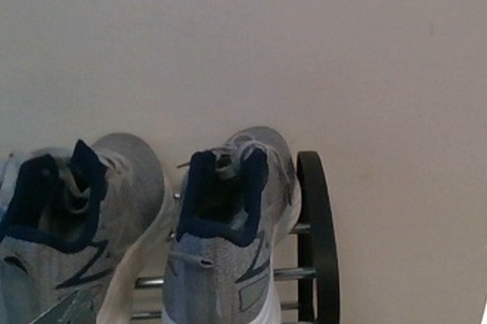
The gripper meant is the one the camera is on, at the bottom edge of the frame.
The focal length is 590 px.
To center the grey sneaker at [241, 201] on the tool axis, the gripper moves 47 millimetres left and 162 millimetres down.
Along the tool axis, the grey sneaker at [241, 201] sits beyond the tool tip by 292 millimetres.
